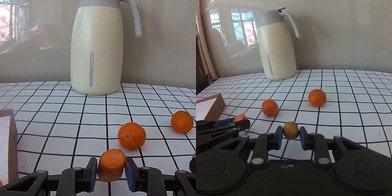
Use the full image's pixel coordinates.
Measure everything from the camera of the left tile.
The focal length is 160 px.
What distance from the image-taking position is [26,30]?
471 mm

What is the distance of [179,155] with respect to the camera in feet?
0.675

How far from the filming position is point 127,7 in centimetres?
43.1

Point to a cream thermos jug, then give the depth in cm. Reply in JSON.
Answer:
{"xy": [97, 43], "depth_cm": 34.9}

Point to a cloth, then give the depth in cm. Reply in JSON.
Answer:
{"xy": [89, 116], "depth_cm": 30.5}

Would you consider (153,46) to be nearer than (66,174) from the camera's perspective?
No

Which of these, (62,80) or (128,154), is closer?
(128,154)

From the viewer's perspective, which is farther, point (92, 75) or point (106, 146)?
point (92, 75)

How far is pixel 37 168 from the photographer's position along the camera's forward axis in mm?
183

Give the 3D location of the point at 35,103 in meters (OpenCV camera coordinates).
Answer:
(-0.141, 0.009, 0.352)

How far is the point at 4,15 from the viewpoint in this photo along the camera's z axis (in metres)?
0.447

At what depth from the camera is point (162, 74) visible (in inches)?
19.87

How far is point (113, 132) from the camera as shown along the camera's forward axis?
10.28 inches

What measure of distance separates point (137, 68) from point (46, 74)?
0.293 meters

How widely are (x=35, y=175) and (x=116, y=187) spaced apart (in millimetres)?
110

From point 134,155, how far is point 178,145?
0.080m

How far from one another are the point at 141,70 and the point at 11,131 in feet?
1.388

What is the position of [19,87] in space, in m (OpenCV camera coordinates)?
(-0.233, -0.037, 0.449)

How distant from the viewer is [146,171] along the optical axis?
92 mm

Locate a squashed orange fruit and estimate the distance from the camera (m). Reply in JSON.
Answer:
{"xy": [112, 164], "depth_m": 0.128}
